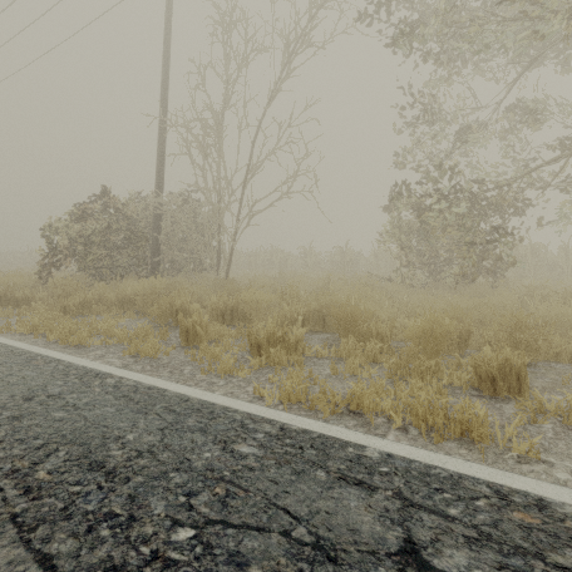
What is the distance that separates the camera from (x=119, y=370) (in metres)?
3.17

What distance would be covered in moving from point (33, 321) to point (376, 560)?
5545 mm

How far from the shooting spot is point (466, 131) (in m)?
10.5

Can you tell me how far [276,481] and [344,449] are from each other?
1.53ft

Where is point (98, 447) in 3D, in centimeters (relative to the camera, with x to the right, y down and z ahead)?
(-85, 71, 180)

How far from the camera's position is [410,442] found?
8.02ft

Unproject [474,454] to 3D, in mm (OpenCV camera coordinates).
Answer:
(966, 862, 2348)

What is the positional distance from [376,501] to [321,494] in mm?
194

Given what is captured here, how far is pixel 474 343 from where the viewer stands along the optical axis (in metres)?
5.39

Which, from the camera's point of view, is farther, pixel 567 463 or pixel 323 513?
pixel 567 463

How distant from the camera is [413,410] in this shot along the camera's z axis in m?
2.77

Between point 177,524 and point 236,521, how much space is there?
0.19 m

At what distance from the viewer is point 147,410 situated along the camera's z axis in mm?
2307

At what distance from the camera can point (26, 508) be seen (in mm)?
1334

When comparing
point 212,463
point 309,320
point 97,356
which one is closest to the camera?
point 212,463

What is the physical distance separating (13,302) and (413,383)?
25.8 feet

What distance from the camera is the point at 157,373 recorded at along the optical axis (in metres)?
3.55

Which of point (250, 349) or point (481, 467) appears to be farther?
point (250, 349)

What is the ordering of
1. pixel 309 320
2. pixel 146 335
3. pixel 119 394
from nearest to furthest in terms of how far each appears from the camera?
pixel 119 394
pixel 146 335
pixel 309 320

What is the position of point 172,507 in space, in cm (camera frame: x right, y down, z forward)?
(-39, 74, 142)

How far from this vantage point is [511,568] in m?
1.29

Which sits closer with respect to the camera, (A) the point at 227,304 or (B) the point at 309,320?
(B) the point at 309,320

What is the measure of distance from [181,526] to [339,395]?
6.05ft
